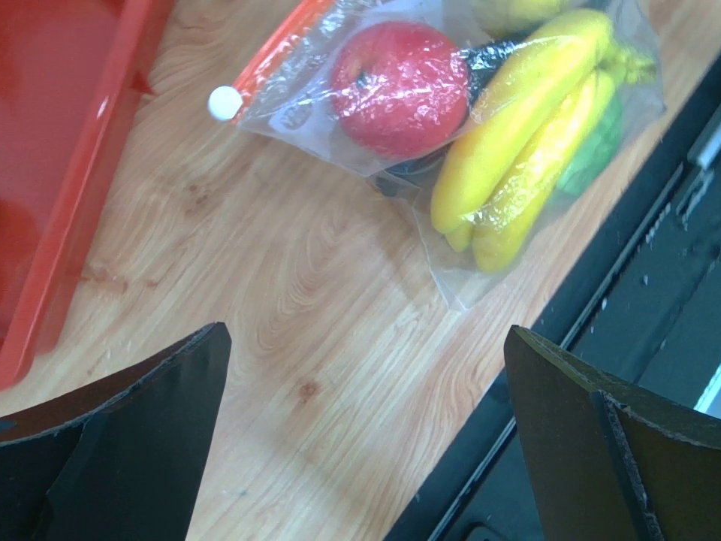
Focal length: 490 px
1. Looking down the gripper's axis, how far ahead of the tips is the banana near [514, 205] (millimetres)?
133 millimetres.
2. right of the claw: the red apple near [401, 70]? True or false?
True.
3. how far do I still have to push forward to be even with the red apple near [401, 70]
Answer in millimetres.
176 millimetres.
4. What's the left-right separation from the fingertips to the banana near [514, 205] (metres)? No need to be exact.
Right: 0.08 metres.
